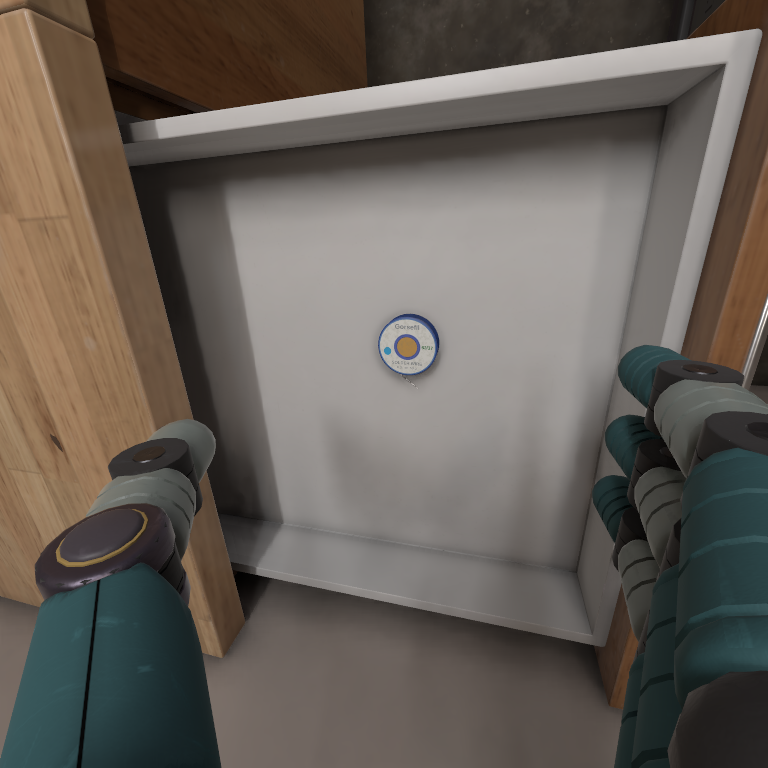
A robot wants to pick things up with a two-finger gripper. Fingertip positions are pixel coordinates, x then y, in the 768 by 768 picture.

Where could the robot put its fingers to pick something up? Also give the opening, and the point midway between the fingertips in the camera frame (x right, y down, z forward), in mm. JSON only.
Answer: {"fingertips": [[376, 318], [443, 367]], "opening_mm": 76, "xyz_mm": [24, -38, 347]}

